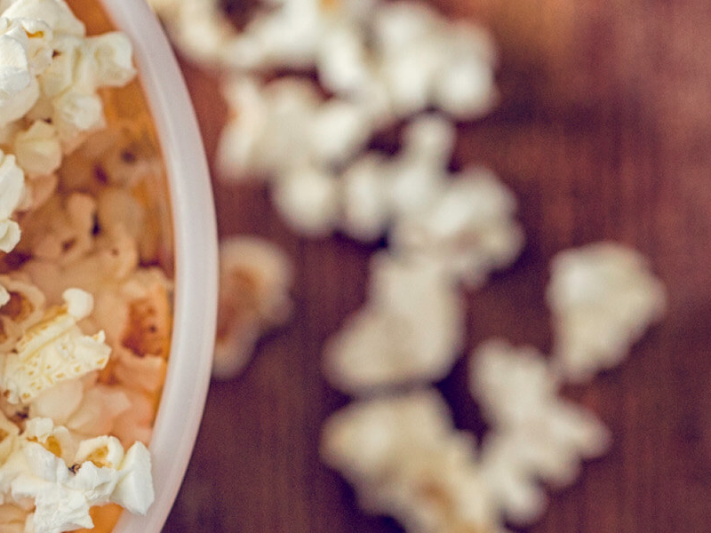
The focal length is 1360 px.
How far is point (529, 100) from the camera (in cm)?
24.5
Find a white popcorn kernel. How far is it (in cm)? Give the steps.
Location: (528, 428)
Edges: (505, 343), (541, 511)
Apparent span = √((541 - 505)² + (511 - 343)²) = 172 px
Real span ≈ 3.1 cm
Depth = focal length · real span / apparent span = 1360 · 3.1 / 172 = 24.5 cm
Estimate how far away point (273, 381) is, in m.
0.24
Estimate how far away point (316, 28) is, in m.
0.25
